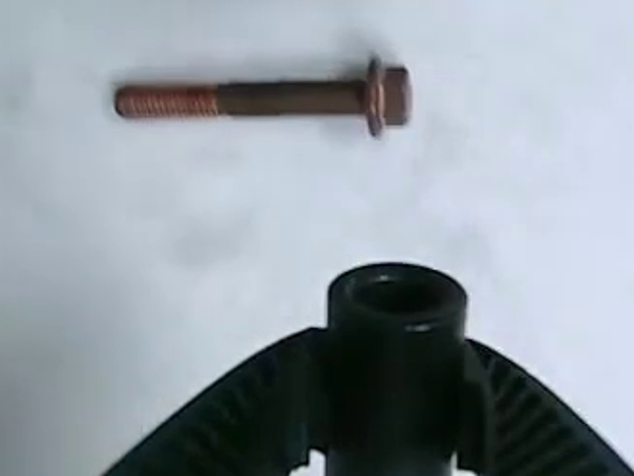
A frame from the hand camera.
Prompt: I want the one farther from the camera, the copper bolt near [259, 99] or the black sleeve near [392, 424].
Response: The copper bolt.

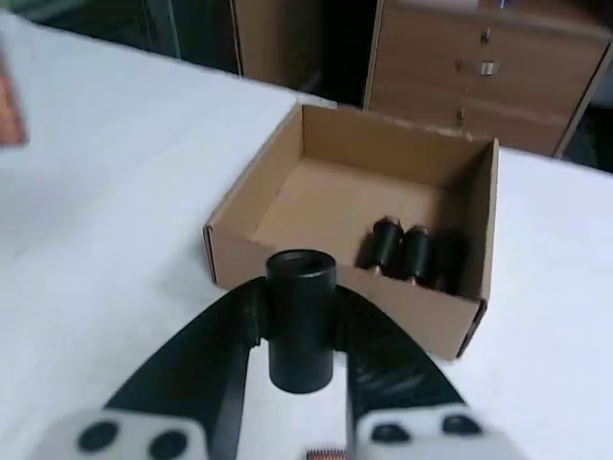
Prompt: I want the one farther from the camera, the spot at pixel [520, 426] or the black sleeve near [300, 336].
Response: The spot at pixel [520, 426].

